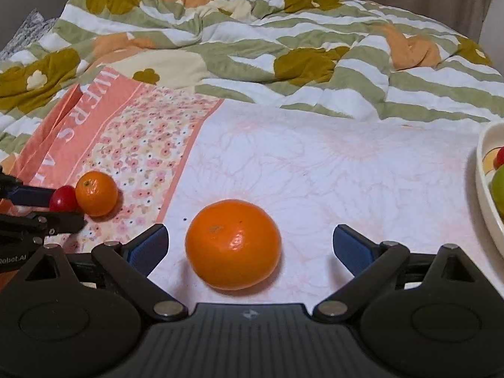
<question>With x growing to the right, is centre_x minus the cream bowl at pixel <485, 200>'s x greater than zero?</question>
<answer>No.</answer>
<question>To help a person at the camera spot the larger orange at pixel <232, 244>, should I tell them it's left or right of the tomato at pixel <63, 199>?</question>
<answer>Right.</answer>
<question>After turning this image a quarter turn counterclockwise, is the tomato at pixel <63, 199> below or above the larger orange at pixel <232, 244>?</question>
<answer>Below.</answer>
